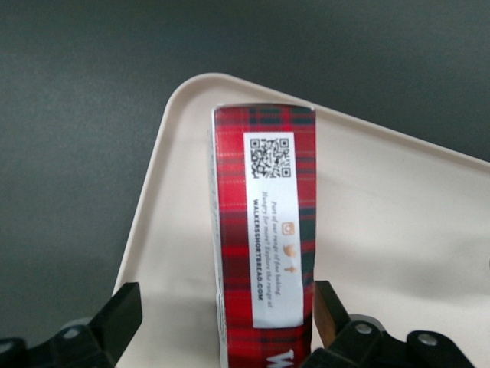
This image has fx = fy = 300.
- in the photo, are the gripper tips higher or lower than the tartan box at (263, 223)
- lower
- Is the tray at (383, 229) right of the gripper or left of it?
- right
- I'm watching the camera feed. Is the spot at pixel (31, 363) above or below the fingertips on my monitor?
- below
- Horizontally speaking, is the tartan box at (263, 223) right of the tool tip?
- yes
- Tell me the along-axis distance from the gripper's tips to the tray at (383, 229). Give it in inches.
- around 2.7 inches
